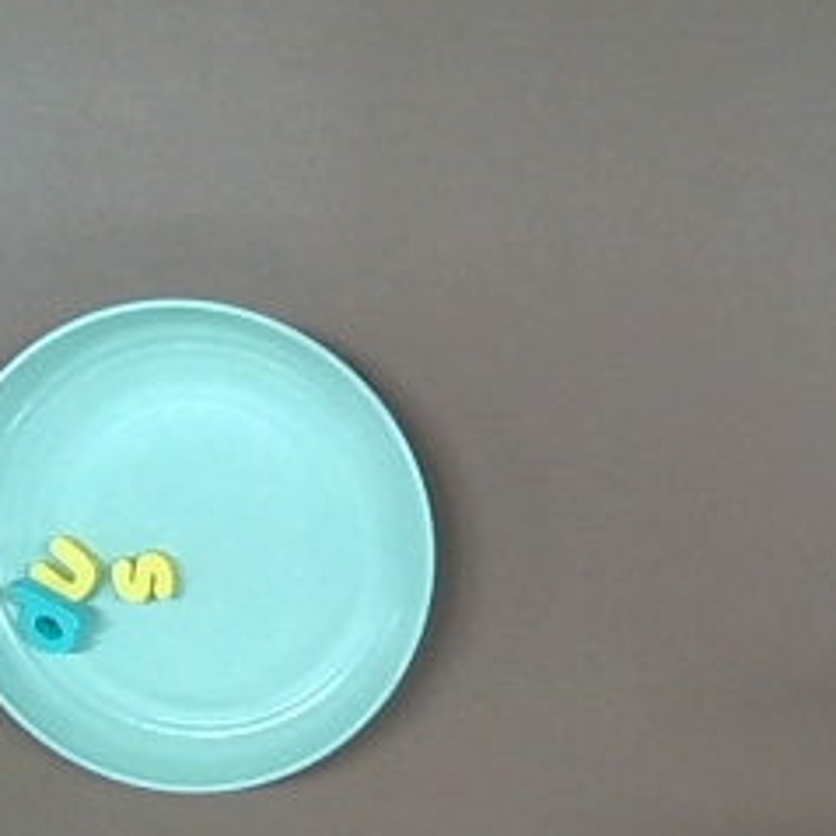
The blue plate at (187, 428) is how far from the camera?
551 mm

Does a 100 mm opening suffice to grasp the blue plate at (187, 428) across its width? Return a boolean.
false

